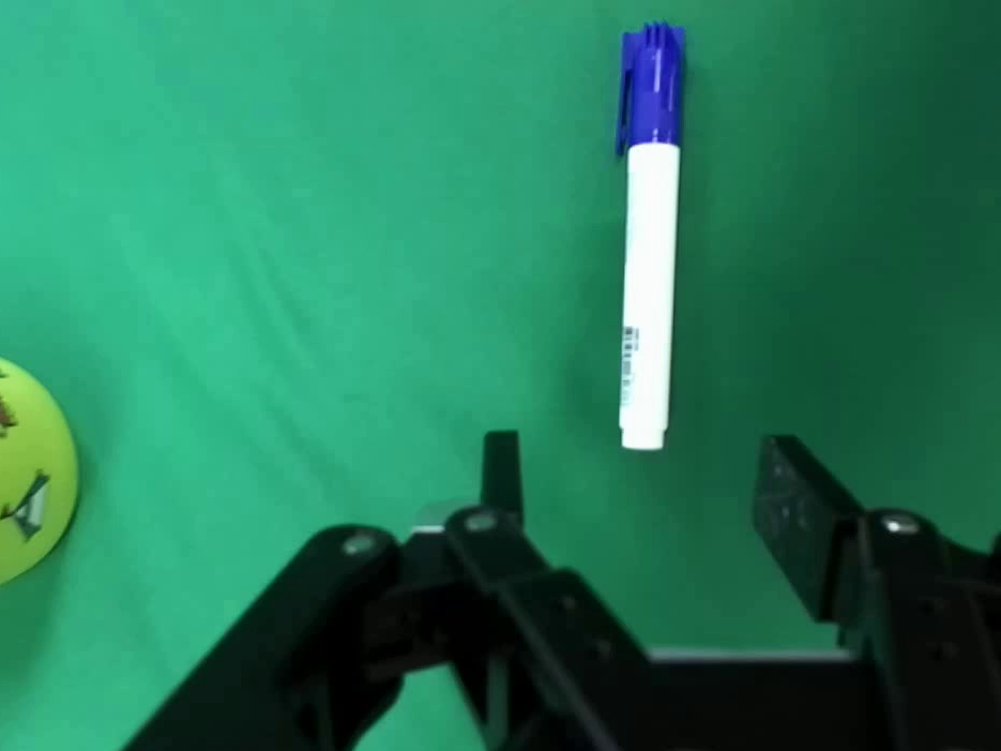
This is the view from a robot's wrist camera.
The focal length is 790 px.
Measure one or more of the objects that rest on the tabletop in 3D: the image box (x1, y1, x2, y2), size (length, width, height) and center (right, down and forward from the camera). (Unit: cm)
- white and blue marker: [617, 22, 685, 450]; [12.8, 1.9, 1.8]; [4.6, -4.2, 24.6] cm

